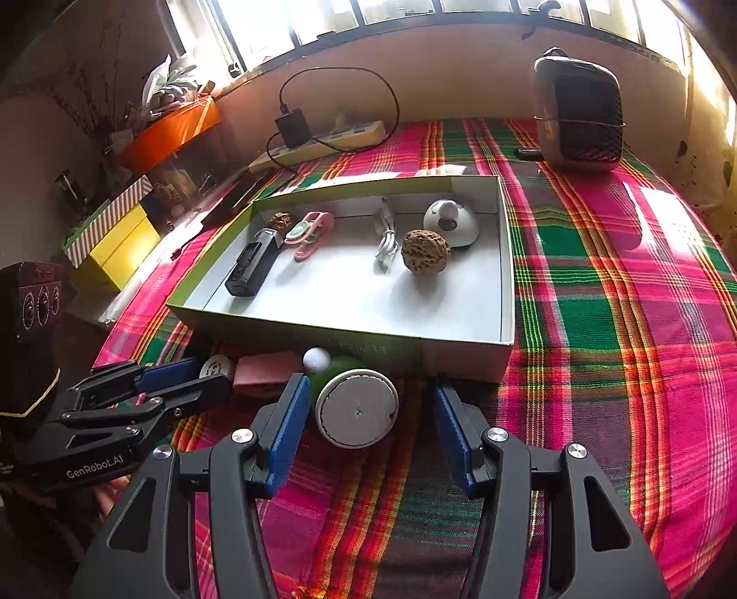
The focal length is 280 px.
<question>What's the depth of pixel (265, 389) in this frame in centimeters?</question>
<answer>The camera is 14.0 cm from pixel (265, 389).</answer>
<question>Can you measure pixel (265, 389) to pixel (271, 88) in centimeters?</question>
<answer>Looks like 61.0 cm.</answer>
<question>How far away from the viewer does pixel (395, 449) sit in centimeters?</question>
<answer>I'd estimate 12.0 cm.</answer>
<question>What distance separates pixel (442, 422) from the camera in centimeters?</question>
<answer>Estimated at 9.7 cm.</answer>
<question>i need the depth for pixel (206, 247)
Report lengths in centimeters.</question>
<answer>The camera is 32.3 cm from pixel (206, 247).</answer>
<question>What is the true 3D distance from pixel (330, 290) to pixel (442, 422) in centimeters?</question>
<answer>Straight line: 12.7 cm.</answer>
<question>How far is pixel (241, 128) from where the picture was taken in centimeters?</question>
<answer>It's 52.1 cm away.</answer>
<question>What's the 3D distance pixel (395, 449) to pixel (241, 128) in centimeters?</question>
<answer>They're about 70.6 cm apart.</answer>
